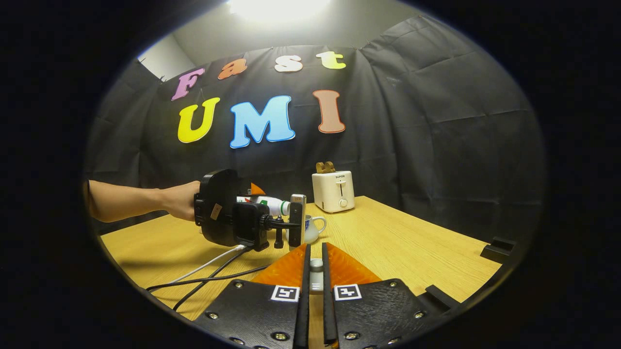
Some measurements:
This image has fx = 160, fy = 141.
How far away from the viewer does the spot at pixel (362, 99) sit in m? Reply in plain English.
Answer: In this image, the depth of the spot at pixel (362, 99) is roughly 0.805 m.
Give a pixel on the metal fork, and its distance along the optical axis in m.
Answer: There isn't a metal fork in this view.
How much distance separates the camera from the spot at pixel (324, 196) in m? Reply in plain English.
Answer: The spot at pixel (324, 196) sits 0.568 m from the camera.
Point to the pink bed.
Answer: There isn't a pink bed in this view.
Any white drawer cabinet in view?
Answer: No.
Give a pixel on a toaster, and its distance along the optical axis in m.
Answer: (333, 190), 0.552 m
